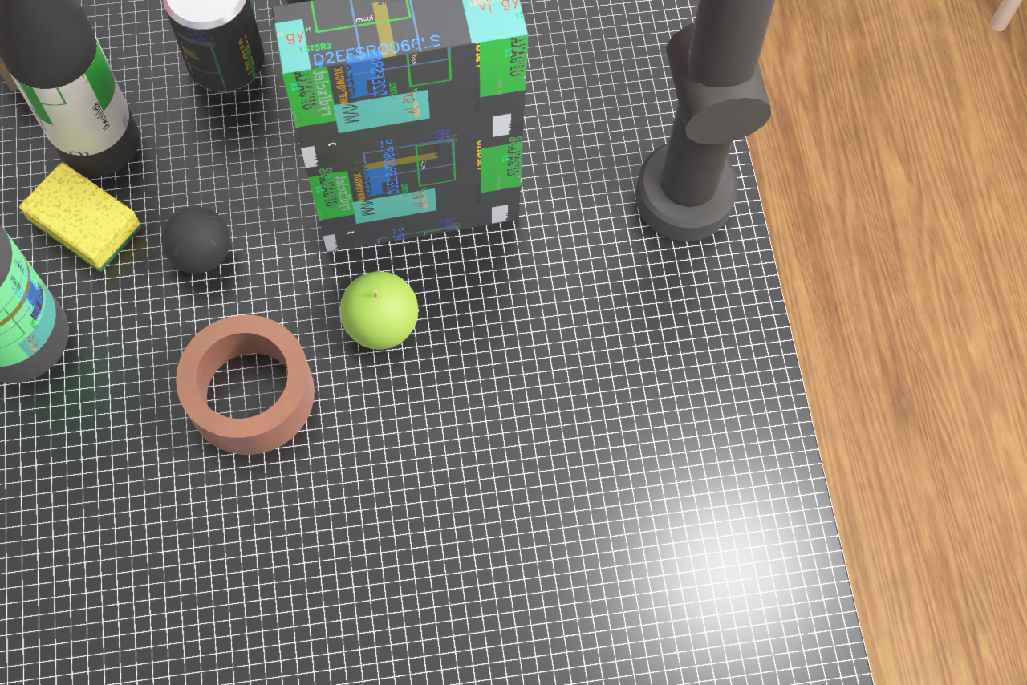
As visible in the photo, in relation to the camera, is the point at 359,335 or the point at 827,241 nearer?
the point at 359,335

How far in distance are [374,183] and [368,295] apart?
0.094 m

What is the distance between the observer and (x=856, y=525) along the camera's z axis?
2045 millimetres

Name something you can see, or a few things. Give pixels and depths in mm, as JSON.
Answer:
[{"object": "box", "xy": [406, 113], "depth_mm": 1043}]

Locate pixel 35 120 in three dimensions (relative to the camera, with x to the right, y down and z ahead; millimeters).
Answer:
(-445, -207, 1279)

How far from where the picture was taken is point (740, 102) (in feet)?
3.404

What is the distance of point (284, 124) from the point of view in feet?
4.207

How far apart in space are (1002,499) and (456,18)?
4.635ft

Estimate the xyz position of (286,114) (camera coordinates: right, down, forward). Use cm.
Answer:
(-21.3, -21.4, 128.6)

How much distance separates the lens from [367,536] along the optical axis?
1.141 m

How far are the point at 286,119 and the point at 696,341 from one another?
1.424ft

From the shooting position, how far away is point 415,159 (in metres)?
1.110

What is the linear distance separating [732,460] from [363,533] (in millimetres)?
319

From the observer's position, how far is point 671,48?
3.525 ft

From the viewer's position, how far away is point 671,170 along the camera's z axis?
3.872 ft

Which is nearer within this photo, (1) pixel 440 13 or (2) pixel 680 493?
(1) pixel 440 13

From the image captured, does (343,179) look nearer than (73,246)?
Yes

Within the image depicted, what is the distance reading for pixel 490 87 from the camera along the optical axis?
40.62 inches
